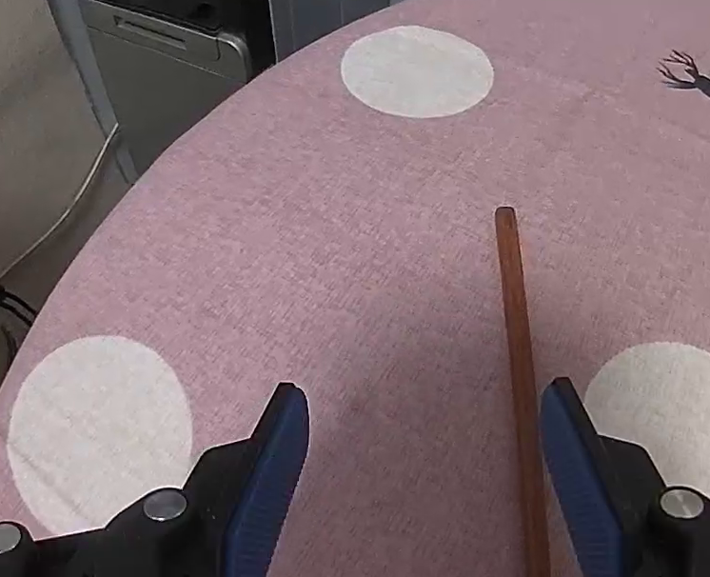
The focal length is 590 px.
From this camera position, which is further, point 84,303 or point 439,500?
point 84,303

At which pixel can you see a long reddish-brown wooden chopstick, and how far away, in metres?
(523,423), 0.165 metres

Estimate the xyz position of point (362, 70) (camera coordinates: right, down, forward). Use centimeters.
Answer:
(0.2, -9.9, 25.4)

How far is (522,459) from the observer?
159mm

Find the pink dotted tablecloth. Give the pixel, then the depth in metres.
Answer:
(327, 196), 0.216 metres

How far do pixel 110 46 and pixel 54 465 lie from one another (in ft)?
2.186

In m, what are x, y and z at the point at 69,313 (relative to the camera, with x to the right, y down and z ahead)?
(-0.103, 0.011, 0.193)

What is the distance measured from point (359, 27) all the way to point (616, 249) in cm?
17.0

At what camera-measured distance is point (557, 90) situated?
9.55 inches

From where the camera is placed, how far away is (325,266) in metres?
0.199

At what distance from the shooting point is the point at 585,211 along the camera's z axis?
0.674 feet

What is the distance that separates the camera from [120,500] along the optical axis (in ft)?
0.519

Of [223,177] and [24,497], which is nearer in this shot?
[24,497]

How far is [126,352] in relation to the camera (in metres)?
0.185

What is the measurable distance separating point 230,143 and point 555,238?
5.31 inches

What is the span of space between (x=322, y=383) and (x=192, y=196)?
9.3 cm

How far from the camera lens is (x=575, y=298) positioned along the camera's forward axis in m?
0.186

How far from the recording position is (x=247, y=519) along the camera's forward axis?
85 millimetres

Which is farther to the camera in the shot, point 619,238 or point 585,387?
point 619,238
